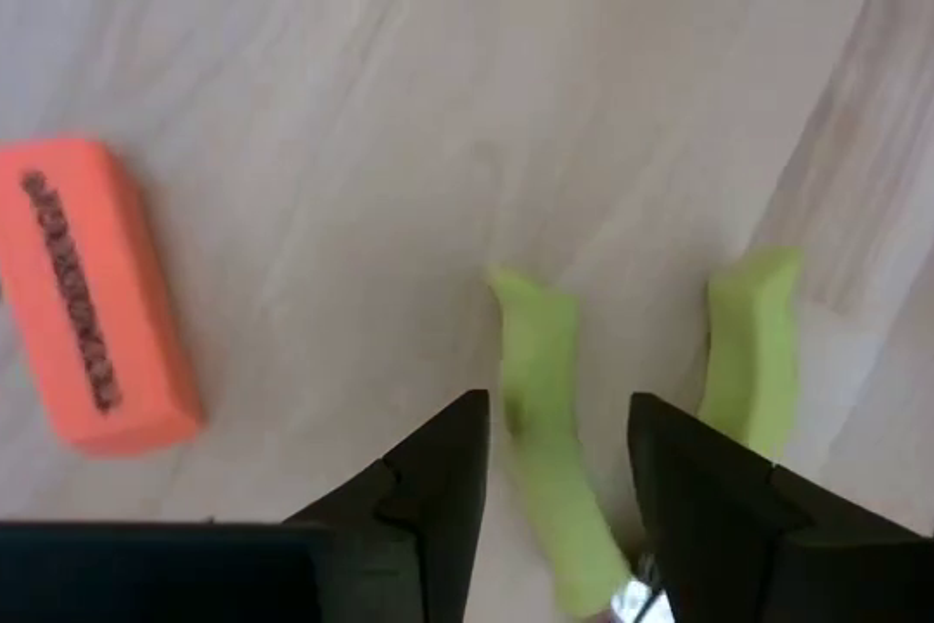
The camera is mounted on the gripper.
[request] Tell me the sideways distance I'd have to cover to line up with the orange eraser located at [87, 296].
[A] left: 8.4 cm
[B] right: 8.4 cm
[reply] [A]
